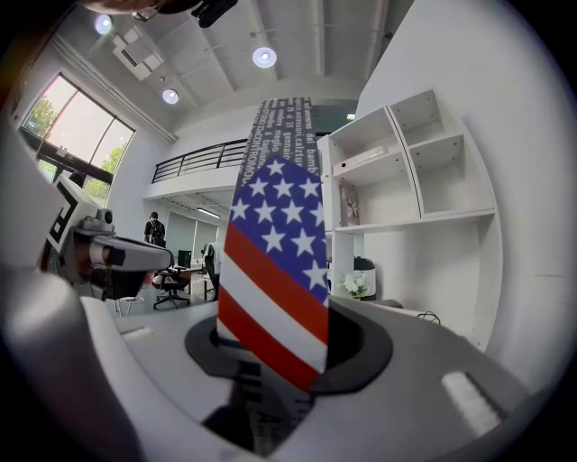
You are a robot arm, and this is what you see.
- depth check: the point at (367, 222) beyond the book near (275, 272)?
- Yep.
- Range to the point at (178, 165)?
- I'd estimate 323.3 centimeters.
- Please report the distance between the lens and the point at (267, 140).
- Looks like 8.2 centimeters.
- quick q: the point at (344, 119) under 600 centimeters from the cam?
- Yep.
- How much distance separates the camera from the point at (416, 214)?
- 39.7 centimeters from the camera.
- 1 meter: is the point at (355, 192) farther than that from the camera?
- Nope.
